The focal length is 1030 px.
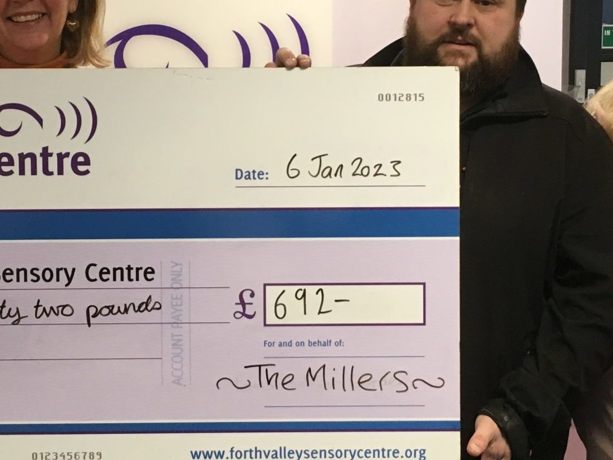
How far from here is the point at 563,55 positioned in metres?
5.14

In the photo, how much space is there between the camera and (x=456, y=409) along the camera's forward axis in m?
1.55

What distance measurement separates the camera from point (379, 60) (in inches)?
70.4

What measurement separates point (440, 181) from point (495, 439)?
0.39m

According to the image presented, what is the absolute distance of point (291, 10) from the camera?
3.61 metres

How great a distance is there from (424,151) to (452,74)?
0.38ft

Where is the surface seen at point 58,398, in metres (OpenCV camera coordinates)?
(-0.37, 0.25, 1.53)

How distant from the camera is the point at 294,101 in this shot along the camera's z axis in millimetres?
1540

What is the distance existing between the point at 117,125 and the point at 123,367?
362mm

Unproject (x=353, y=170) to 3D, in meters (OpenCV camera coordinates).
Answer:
(0.07, -0.09, 1.54)

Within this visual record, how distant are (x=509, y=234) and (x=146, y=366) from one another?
0.59m

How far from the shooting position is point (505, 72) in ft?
5.45

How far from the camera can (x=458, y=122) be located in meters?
1.52

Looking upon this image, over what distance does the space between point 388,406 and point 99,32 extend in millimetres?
825

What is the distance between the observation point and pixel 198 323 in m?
1.54

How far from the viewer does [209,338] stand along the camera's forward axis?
154cm

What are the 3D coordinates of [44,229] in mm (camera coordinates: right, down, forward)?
(-392, -1, 1527)

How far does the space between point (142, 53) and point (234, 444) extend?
2283 mm
